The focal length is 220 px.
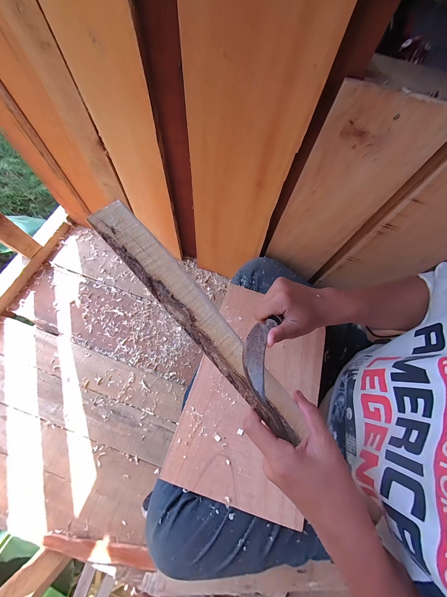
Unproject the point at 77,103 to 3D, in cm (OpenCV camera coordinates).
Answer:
(-23.3, -31.0, 35.1)

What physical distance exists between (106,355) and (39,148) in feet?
1.600

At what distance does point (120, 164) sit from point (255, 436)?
514 mm

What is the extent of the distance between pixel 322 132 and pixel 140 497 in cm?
73.7

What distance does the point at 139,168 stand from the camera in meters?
0.426

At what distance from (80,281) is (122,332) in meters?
0.210

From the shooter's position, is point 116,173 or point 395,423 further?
point 116,173

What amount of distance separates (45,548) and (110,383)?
0.310m

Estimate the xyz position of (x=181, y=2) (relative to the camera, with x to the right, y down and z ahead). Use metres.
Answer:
(-0.042, -0.294, 0.218)

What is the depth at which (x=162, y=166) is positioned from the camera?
40.3 centimetres

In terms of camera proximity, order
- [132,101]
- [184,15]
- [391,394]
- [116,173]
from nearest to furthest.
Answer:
[184,15], [391,394], [132,101], [116,173]

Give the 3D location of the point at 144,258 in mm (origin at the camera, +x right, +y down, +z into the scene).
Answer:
(-80, -40, 221)

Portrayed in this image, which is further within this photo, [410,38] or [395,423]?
[410,38]

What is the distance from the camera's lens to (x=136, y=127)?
0.351 meters

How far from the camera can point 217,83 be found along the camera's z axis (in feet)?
0.908

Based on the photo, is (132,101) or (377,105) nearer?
(377,105)

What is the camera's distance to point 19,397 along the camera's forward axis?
0.535 m

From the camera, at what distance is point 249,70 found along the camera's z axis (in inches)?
9.97

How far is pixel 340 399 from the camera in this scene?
0.369 m

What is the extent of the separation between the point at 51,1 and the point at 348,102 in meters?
0.352

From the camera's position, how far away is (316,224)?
0.399 meters

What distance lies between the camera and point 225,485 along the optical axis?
1.014 ft

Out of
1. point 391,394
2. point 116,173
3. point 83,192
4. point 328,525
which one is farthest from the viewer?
point 83,192
